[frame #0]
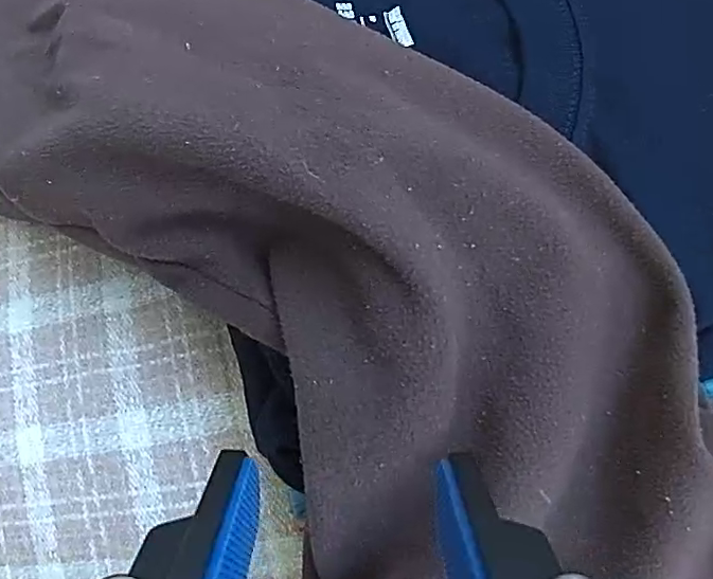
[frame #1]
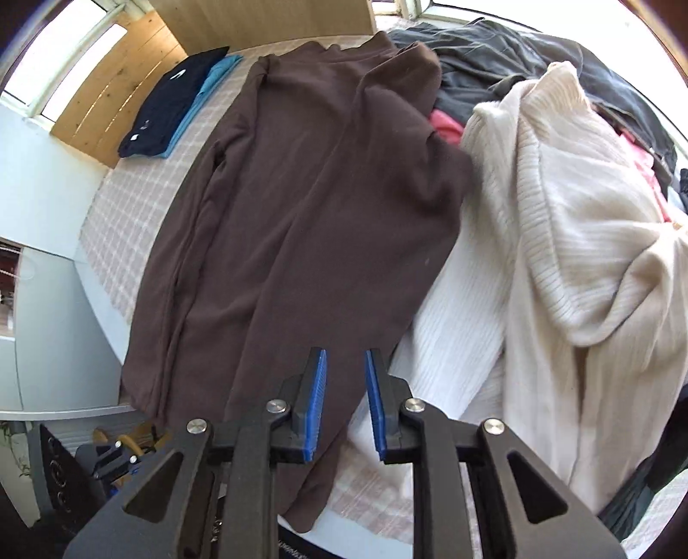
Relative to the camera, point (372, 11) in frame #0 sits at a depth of 21 cm.
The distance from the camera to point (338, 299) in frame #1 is 22 cm.
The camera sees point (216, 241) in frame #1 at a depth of 29 cm.
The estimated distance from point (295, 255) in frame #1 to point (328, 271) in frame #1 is 3 cm.
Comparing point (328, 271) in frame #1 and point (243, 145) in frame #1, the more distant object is point (243, 145) in frame #1.
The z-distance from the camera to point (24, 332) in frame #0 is 21 cm.
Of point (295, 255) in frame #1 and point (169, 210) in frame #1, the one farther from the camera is point (169, 210) in frame #1.
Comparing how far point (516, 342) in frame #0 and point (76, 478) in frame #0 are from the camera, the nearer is point (516, 342) in frame #0.
